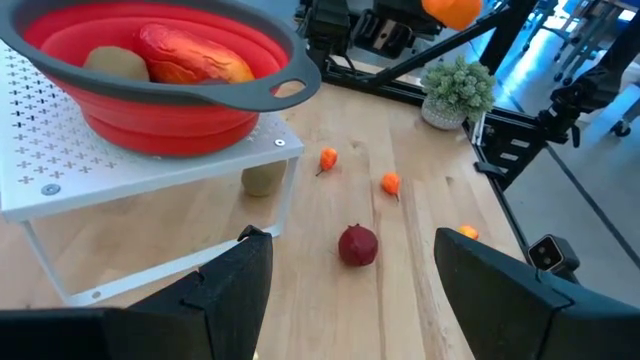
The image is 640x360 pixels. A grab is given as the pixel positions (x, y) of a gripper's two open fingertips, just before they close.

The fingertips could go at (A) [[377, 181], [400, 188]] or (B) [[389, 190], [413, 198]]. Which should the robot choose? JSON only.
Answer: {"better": "A", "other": "finger_hits_object"}

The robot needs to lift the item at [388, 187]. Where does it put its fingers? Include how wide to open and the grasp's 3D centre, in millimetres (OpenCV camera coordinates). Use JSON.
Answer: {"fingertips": [[376, 186], [400, 187]], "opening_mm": 42, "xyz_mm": [102, 7, 501]}

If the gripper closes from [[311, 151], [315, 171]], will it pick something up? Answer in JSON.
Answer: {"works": false, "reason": "misses"}

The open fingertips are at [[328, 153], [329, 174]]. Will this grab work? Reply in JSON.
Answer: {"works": true}

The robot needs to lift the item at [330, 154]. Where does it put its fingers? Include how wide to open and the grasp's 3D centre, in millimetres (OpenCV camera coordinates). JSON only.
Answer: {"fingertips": [[312, 158], [340, 167]], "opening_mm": 45, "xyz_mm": [7, -31, 508]}

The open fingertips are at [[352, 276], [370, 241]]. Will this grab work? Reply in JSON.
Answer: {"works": true}

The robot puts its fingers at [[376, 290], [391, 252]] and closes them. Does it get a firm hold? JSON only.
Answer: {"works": false, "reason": "misses"}

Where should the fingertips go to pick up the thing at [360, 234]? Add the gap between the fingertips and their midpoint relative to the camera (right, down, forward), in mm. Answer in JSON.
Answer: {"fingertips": [[329, 240], [379, 268]], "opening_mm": 68, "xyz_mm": [38, 85, 387]}

